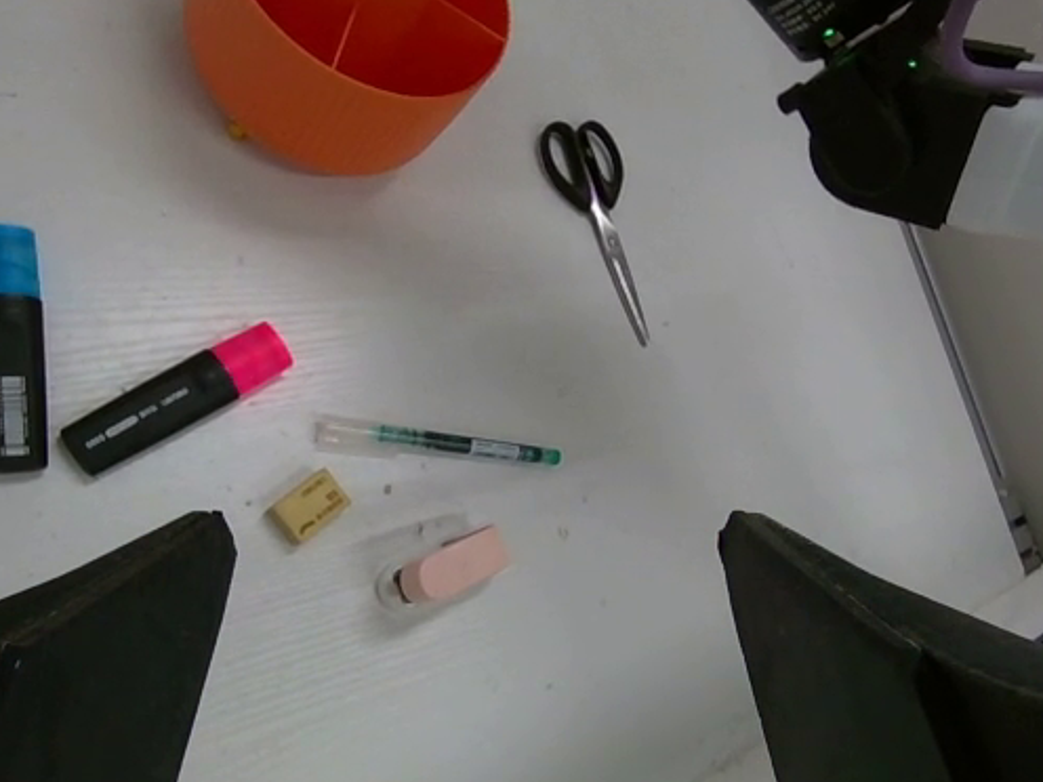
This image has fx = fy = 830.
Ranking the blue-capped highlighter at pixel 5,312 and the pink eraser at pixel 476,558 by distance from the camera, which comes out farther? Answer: pink eraser
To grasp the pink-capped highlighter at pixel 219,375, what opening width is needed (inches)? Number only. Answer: 1.0
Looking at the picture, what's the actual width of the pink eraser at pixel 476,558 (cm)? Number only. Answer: 2.4
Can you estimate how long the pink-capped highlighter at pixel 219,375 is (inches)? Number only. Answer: 4.1
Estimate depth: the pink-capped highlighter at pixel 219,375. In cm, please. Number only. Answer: 37.1
